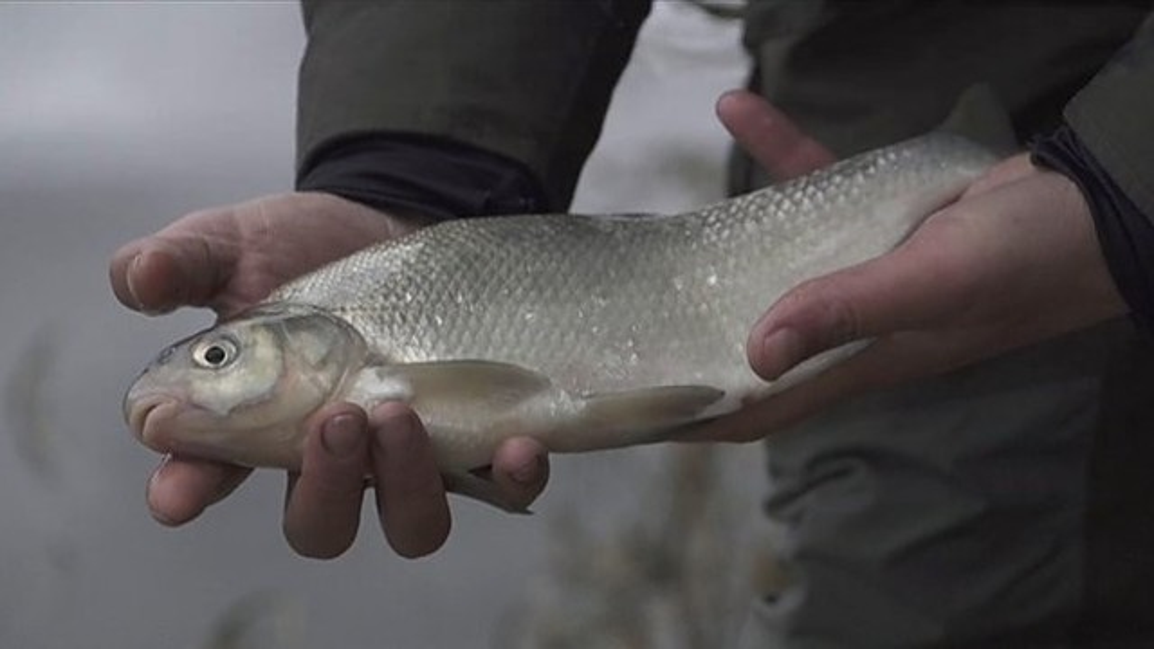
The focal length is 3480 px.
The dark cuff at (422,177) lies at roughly 1.3 m from the camera.
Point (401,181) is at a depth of 1.3 m.
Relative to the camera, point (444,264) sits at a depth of 1.2 m.
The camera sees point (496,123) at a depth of 1.4 m.
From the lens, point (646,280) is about 1.2 m away.
